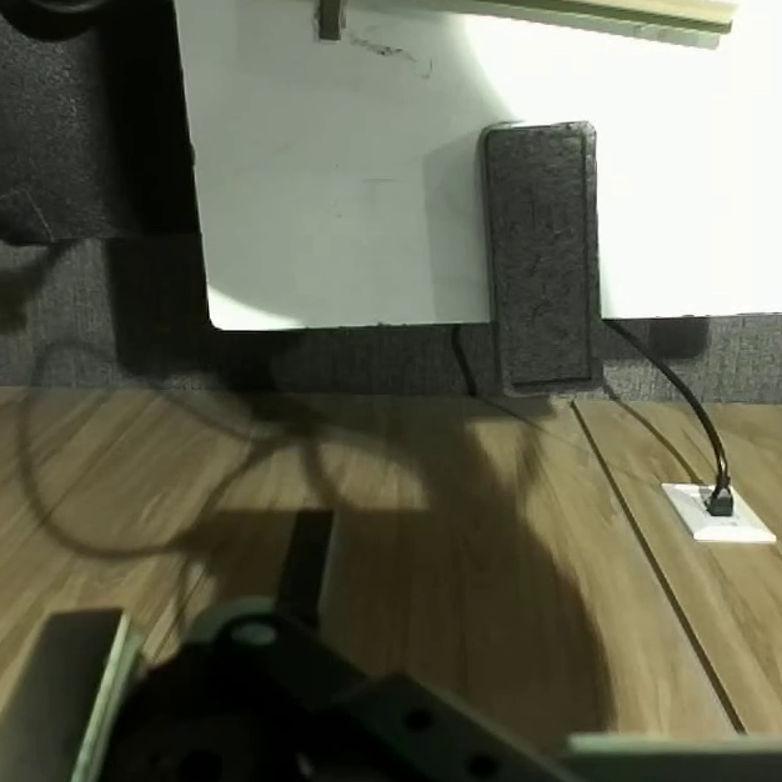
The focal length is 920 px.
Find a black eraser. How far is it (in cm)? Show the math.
Pixel: (545, 246)
Endpoints: (537, 125), (546, 395)
Size in the image = sqrt((546 - 537)^2 + (395 - 125)^2) = 270 px
Physical size: about 12.6 cm
Distance from the camera = focal length * physical size / size in the image = 920 * 12.6 / 270 = 42.9 cm
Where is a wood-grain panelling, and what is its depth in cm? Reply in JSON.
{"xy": [495, 520], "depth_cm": 100.2}
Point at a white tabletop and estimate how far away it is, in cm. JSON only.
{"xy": [332, 232], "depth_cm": 45.2}
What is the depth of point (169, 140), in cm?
49.1
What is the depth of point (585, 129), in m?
0.429
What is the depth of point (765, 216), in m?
0.441
